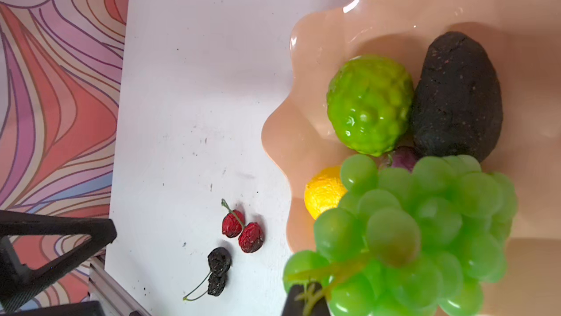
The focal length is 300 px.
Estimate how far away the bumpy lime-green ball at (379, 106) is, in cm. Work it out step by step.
Physical size ≈ 6.2 cm
Opposite edges: (327, 97), (409, 111)
Apparent size = √((409 - 327)² + (111 - 97)²) = 83 px
Depth = focal length × physical size / apparent size = 300 × 6.2 / 83 = 22.4 cm
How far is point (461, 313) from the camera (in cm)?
12.1
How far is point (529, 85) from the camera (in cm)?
19.7
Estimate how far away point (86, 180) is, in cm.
64.5
